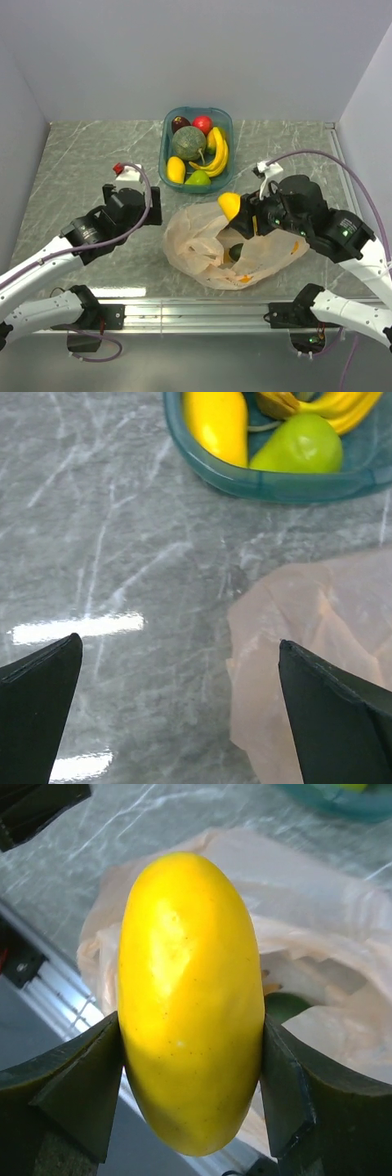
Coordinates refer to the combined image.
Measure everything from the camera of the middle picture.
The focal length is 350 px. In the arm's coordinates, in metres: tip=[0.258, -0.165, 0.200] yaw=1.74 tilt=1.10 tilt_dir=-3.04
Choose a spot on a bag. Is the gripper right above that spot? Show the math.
Bag: at (352, 655)
Spot straight below the gripper: (162, 663)
Gap right in the image ≈ 0.114 m
Gap up in the image ≈ 0.001 m
Image right, in the arm's axes = (cos(yaw), sin(yaw)) = (cos(1.74), sin(1.74)) = (-0.168, 0.986)
Image up, in the arm's axes = (-sin(yaw), cos(yaw)) = (-0.986, -0.168)
Move = gap right × image right + gap up × image up = 0.114 × (-0.168, 0.986) + 0.001 × (-0.986, -0.168) = (-0.020, 0.112) m
Target = tip + move = (0.258, -0.165) + (-0.020, 0.112) = (0.238, -0.053) m
Length of the move = √((-0.020)² + 0.112²) = 0.114 m
Lined up (within 0.02 m)? 0.114 ≥ 0.02, so no
